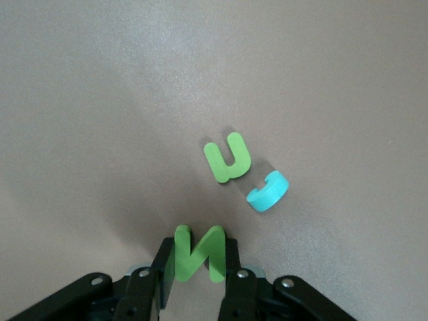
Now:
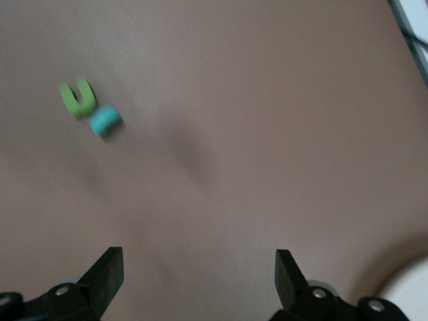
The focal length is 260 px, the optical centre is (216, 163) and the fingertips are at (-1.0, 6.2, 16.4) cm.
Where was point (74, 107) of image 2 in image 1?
[223, 171]
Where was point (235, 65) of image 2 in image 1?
out of view
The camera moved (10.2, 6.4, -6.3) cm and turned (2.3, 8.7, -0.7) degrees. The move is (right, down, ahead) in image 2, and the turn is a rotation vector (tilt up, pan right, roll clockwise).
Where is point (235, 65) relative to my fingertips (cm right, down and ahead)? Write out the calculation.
Match in image 1: out of view, so can't triangulate
Estimated depth ≈ 23.7 cm
Right of the camera = (x − centre x) × depth ÷ focal length = (235 − 216) × 23.7 ÷ 260 = 1.7 cm
Down from the camera = (y − centre y) × depth ÷ focal length = (65 − 163) × 23.7 ÷ 260 = -8.9 cm
From the fingertips = (right, down, depth) − fingertips = (1.7, -8.9, 23.7) − (-1.0, 6.2, 16.4) = (2.7, -15.1, 7.3) cm
If I closed now, would that point be between the fingertips? no
